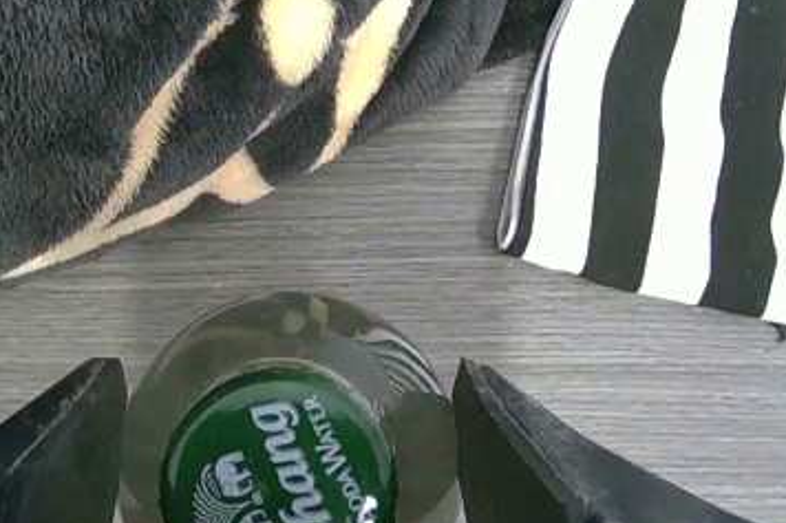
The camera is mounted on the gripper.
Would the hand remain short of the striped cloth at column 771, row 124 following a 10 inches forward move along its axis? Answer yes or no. No
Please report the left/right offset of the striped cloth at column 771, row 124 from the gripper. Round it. Should be 15 centimeters right.
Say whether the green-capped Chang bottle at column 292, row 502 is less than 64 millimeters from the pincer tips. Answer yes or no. Yes
